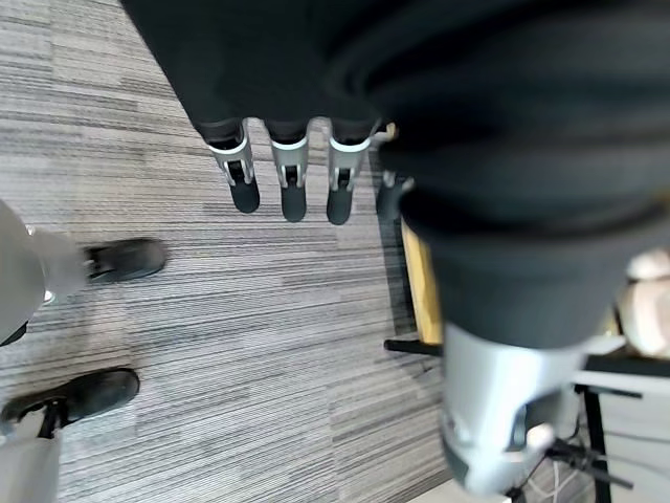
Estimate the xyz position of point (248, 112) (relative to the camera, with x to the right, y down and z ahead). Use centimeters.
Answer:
(-2.3, -4.0, 8.2)

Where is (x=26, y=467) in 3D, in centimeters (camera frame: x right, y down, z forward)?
(-33.9, 21.1, 34.5)

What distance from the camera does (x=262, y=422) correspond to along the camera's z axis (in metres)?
0.636

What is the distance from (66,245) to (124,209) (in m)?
0.160

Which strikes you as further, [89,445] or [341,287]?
[341,287]

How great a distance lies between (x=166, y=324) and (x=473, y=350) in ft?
1.983

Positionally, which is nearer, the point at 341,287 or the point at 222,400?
the point at 222,400

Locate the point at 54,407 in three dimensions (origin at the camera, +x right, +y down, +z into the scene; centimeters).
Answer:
(-39.9, 18.8, 45.2)

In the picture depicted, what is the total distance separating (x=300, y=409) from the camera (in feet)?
2.220

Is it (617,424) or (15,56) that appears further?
(617,424)

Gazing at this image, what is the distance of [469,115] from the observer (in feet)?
0.170

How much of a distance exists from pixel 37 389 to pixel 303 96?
0.635 m

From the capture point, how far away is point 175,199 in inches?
23.58

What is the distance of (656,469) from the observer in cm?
102.2

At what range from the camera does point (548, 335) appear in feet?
0.219

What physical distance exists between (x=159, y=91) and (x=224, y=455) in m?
0.676

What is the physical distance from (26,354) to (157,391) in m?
0.189

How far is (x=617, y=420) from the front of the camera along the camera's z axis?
3.636 ft

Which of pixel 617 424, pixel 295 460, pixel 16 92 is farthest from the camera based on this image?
pixel 617 424

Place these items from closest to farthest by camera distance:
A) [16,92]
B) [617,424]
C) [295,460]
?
[16,92] → [295,460] → [617,424]

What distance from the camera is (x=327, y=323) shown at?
2.388 ft

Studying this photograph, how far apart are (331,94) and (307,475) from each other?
0.752 metres

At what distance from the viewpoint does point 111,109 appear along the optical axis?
56.0 centimetres
